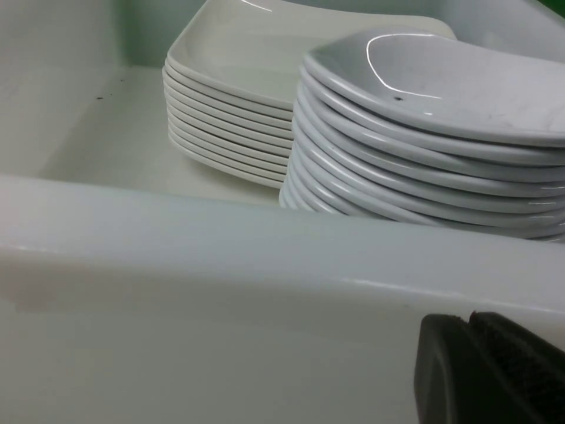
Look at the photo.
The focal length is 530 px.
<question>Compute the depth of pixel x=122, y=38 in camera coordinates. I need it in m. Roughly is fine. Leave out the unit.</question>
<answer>0.57</answer>
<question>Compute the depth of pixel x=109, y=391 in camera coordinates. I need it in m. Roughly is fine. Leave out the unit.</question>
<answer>0.15</answer>
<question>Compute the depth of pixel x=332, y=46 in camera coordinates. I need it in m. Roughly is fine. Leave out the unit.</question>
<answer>0.25</answer>
